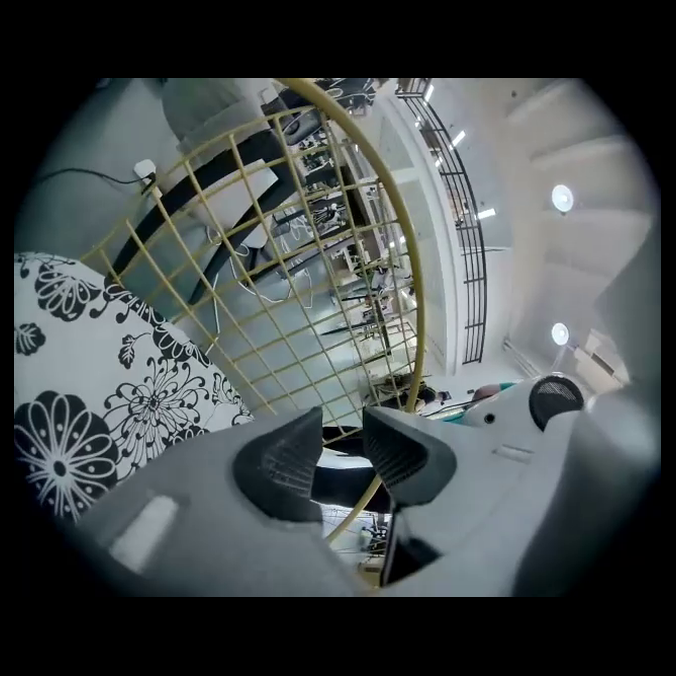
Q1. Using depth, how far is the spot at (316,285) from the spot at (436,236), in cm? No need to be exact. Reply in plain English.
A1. The direct distance between the spot at (316,285) and the spot at (436,236) works out to 275 cm.

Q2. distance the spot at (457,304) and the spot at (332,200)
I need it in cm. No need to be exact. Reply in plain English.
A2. Measured point to point, the spot at (457,304) and the spot at (332,200) are 356 cm apart.

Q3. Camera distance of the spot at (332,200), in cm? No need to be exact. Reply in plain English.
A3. Looking through the camera, the spot at (332,200) is about 81 cm away.

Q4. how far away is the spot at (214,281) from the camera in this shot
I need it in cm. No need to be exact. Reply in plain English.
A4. The spot at (214,281) has a depth from the camera of 57 cm.

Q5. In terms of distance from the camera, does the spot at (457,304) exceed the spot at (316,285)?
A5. Yes

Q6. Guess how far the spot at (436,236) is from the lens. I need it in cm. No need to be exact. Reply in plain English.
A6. The spot at (436,236) appears at a camera distance of 251 cm.

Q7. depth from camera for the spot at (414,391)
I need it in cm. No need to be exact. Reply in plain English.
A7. The camera is separated from the spot at (414,391) by 22 cm.

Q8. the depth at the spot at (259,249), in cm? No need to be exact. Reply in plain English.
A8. The camera's distance to the spot at (259,249) comes out to 83 cm.

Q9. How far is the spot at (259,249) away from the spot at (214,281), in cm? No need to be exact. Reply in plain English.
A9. The estimated distance from the spot at (214,281) to the spot at (259,249) is 40 cm.

